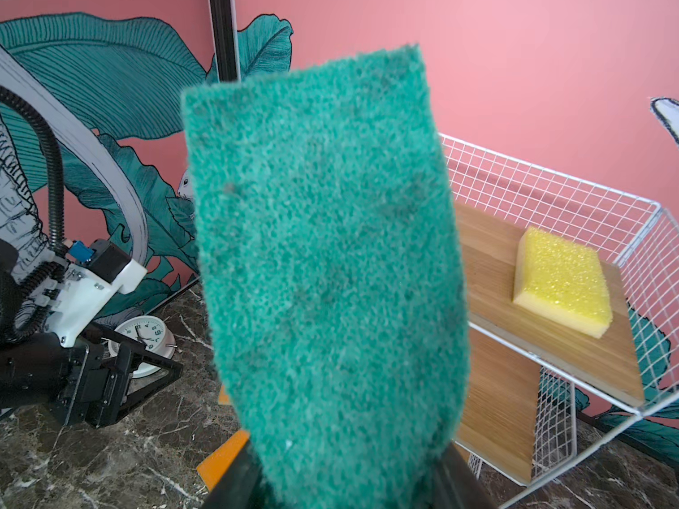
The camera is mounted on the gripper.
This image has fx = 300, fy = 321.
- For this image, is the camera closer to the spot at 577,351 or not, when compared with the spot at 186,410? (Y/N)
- Y
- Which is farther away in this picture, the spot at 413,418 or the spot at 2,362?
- Between the spot at 2,362 and the spot at 413,418, the one that lies farther from the camera is the spot at 2,362.
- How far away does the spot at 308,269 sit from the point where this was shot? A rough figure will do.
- The camera sees the spot at 308,269 at a depth of 73mm.
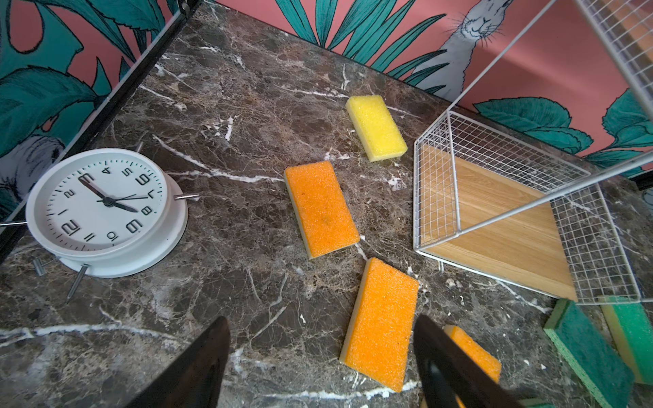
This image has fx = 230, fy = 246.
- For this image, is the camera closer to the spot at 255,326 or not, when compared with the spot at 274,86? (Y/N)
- Y
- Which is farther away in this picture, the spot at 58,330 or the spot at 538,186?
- Between the spot at 538,186 and the spot at 58,330, the one that lies farther from the camera is the spot at 538,186.
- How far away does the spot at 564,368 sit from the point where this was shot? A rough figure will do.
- The camera sees the spot at 564,368 at a depth of 330mm.
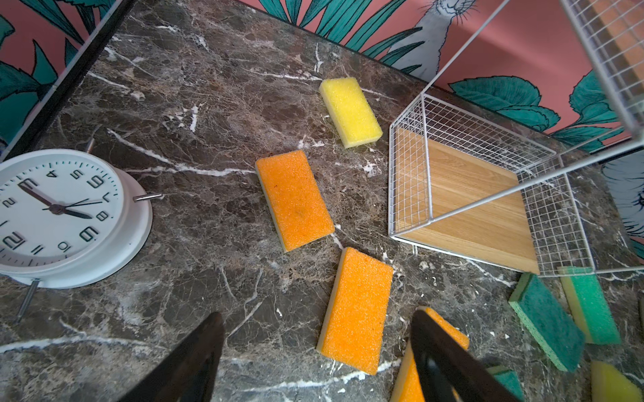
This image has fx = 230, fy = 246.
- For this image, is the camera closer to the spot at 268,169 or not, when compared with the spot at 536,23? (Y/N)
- Y
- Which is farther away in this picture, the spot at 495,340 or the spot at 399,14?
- Between the spot at 399,14 and the spot at 495,340, the one that lies farther from the camera is the spot at 399,14.
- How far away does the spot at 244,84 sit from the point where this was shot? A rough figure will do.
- The camera sees the spot at 244,84 at a depth of 349mm.
